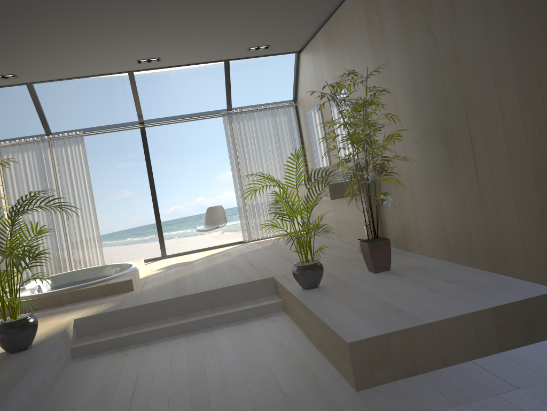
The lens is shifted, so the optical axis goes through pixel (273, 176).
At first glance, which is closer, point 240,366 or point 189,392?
point 189,392

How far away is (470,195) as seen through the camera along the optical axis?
11.6ft

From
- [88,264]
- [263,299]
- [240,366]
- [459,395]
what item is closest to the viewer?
[459,395]

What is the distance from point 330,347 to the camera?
2900 millimetres

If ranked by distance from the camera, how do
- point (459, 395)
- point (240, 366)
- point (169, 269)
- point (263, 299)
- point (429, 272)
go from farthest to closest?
1. point (169, 269)
2. point (263, 299)
3. point (429, 272)
4. point (240, 366)
5. point (459, 395)

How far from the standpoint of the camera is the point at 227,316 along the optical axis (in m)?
4.19

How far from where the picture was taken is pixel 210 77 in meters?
17.7

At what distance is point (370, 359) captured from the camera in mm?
2548

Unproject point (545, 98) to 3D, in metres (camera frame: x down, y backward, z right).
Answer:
(-0.44, -2.68, 1.54)

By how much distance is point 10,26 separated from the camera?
4445mm

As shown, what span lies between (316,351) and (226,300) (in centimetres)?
146

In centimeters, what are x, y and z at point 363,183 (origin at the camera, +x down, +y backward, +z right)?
(7, -518, 99)

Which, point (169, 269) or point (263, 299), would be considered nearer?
point (263, 299)

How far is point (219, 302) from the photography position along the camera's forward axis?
4.45m

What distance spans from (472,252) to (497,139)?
95 cm

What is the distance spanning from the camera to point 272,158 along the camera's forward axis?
24.9ft

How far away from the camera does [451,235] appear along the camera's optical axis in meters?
3.87

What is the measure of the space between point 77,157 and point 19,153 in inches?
31.2

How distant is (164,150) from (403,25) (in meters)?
14.3

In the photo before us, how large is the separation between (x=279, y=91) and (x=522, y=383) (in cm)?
1596

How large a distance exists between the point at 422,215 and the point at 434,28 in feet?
5.36

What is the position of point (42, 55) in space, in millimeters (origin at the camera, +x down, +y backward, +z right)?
(-1383, -5382, -2630)
